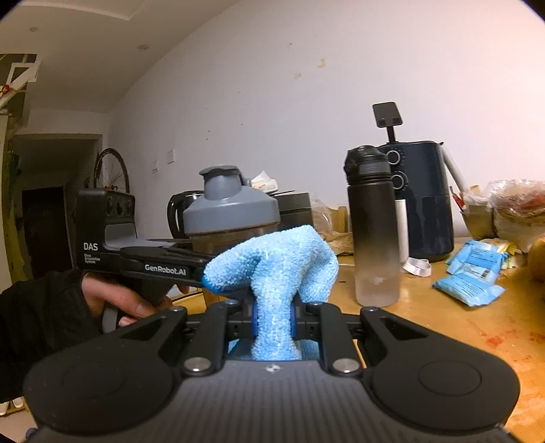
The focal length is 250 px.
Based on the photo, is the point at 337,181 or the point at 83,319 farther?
the point at 337,181

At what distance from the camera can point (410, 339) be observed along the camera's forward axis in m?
0.07

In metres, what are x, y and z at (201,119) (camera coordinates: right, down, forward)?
(-0.448, -0.710, 1.484)

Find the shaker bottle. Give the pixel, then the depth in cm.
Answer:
(232, 211), 21.0 cm

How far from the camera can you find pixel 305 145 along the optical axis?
113.5cm

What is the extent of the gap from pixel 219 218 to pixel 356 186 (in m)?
0.23

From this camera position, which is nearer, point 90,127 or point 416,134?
point 416,134

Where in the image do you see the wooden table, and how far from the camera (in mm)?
(477, 327), 217 mm

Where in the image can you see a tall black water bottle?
(373,225)

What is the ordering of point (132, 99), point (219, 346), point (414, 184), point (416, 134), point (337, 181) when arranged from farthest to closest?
point (132, 99)
point (337, 181)
point (416, 134)
point (414, 184)
point (219, 346)

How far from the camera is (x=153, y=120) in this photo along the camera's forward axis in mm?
1807

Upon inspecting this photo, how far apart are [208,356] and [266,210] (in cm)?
17.3

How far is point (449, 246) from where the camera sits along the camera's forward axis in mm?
517

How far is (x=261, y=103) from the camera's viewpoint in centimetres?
122.7

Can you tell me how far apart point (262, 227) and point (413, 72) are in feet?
3.49

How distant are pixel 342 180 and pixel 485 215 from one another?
0.64 meters

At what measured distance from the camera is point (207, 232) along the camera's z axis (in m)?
0.21

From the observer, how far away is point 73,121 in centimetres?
201.8

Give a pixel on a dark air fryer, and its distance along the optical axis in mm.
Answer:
[426,198], 510 mm

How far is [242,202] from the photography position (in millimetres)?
213

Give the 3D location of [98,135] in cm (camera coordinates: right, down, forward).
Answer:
(-202.0, -110.2, 230.8)
